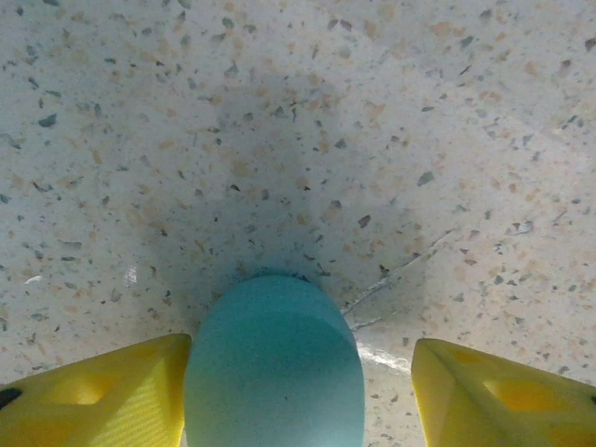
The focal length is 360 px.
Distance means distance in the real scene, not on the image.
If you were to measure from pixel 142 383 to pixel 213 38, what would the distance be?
0.240 ft

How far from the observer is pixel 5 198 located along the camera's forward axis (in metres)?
0.09

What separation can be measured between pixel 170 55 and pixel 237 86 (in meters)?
0.02

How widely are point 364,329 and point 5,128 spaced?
4.06 inches

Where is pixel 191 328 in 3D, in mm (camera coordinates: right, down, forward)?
(-29, 29, 99)

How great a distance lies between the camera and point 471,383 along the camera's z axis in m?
0.07

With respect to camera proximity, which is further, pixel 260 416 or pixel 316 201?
pixel 316 201

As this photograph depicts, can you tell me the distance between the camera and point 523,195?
0.312 feet

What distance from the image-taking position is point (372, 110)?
0.09 m

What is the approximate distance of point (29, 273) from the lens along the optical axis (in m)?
0.09

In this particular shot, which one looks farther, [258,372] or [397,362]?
[397,362]

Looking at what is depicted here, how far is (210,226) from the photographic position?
0.09 m

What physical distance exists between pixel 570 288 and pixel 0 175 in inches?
6.06

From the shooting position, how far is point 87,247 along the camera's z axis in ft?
0.30

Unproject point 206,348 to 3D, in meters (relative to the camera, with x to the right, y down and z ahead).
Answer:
(-0.017, 0.023, 0.067)

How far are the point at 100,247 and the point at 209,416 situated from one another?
52 millimetres

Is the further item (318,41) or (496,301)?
(496,301)

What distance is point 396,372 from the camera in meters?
0.11

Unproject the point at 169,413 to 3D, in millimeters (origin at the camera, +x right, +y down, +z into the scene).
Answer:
(-27, 40, 76)

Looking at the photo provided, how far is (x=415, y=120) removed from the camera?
88mm

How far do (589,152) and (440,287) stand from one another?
2.03 inches
